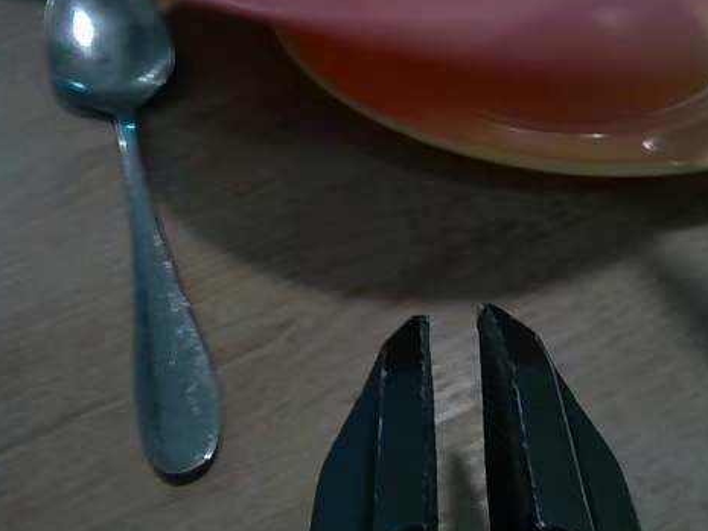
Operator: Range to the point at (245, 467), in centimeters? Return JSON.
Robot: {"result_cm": 12.4}
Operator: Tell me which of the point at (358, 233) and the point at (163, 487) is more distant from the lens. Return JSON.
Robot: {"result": "point at (358, 233)"}
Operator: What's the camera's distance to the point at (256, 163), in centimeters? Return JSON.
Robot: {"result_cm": 17.9}
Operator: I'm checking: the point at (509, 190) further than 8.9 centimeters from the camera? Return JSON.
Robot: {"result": true}
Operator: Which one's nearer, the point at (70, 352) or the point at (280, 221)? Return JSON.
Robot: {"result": "point at (70, 352)"}
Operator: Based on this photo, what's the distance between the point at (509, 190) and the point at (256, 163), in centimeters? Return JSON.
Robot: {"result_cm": 7.3}
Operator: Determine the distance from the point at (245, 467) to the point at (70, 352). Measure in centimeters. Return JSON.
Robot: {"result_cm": 4.9}
